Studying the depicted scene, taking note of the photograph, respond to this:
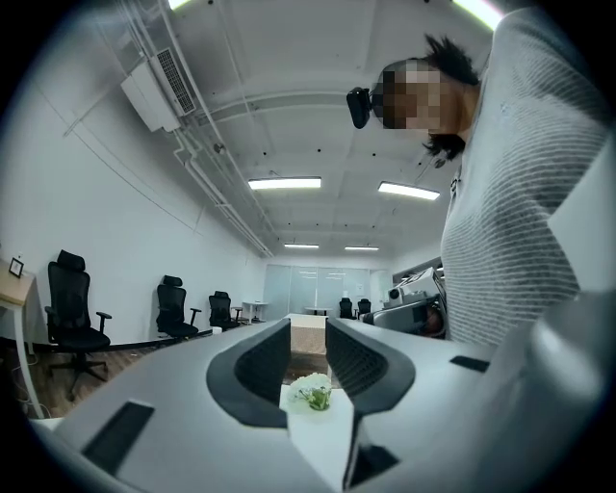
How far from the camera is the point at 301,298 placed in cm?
538.7

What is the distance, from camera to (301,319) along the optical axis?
7.691 feet

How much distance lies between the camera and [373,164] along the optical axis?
8.225 ft

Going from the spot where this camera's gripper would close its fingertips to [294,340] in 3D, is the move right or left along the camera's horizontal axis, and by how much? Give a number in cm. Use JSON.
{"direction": "left", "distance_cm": 20.5}

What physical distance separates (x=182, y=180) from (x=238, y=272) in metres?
2.915

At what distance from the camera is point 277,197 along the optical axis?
12.312ft

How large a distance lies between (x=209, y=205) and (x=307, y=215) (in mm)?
2802

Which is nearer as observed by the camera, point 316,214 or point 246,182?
point 246,182

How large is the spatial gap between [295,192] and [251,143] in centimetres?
155.7

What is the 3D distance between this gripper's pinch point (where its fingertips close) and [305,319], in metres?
2.555

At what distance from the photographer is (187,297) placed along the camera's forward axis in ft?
7.229

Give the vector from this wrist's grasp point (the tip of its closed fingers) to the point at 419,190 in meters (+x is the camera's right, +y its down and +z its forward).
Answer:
(1.751, -0.975, 1.786)

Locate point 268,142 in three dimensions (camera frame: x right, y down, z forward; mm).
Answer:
(-734, -1883, 2184)

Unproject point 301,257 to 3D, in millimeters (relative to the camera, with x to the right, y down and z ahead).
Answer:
(-314, 417, 5965)

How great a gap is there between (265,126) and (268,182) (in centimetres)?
96.7

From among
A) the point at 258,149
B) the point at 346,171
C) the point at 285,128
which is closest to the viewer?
the point at 285,128

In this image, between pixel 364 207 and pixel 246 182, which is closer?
pixel 246 182

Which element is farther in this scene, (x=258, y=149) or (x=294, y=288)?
(x=294, y=288)

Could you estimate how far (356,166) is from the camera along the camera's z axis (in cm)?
261.5

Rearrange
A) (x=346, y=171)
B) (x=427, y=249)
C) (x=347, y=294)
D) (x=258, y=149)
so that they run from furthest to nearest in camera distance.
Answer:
(x=347, y=294) → (x=427, y=249) → (x=346, y=171) → (x=258, y=149)

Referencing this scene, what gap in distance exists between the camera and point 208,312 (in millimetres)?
2751

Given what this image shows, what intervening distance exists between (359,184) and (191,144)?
3.300 m

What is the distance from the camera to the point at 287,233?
221.45 inches

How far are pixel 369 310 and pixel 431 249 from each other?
2.801m

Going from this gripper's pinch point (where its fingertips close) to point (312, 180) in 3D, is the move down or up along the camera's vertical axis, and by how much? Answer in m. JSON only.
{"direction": "up", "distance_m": 1.074}

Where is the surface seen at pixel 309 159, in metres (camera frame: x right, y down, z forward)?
(0.003, -1.721, 2.553)

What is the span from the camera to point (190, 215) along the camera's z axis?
226.5 centimetres
